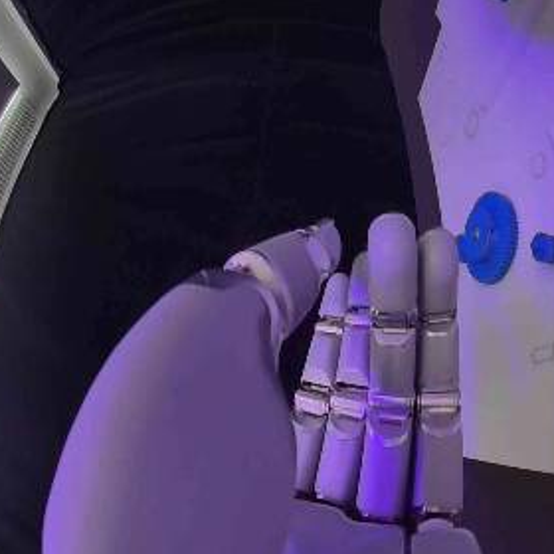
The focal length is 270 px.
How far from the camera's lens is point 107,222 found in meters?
0.744

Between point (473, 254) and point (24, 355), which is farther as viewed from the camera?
point (24, 355)

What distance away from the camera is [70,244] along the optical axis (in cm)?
74.2

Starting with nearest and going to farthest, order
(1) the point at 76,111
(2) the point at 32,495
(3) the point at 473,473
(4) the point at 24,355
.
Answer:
(3) the point at 473,473 < (2) the point at 32,495 < (4) the point at 24,355 < (1) the point at 76,111

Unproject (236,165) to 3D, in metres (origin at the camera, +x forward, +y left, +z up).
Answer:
(0.749, 0.113, 0.260)

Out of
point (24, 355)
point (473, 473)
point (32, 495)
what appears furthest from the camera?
point (24, 355)

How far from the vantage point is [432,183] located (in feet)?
1.014

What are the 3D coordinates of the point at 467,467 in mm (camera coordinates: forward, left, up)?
(176, -175, -126)

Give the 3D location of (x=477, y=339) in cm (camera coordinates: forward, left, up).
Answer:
(19.7, -18.0, -3.6)

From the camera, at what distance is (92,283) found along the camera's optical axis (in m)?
0.696

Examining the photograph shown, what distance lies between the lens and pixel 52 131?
923mm

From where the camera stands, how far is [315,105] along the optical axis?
785 millimetres

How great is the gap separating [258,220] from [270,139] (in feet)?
0.716

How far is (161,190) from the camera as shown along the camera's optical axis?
2.465 ft

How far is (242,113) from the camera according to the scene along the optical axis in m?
0.796

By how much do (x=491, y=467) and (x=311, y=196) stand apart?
2.082 feet

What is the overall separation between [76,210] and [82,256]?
0.164 m

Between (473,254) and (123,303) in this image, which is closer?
(473,254)

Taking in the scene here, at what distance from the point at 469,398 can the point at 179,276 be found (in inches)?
25.78

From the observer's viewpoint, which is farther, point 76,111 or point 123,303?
point 76,111

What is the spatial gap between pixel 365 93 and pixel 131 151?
77.8 centimetres

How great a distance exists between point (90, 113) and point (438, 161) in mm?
1227

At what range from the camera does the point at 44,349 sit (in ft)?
2.142
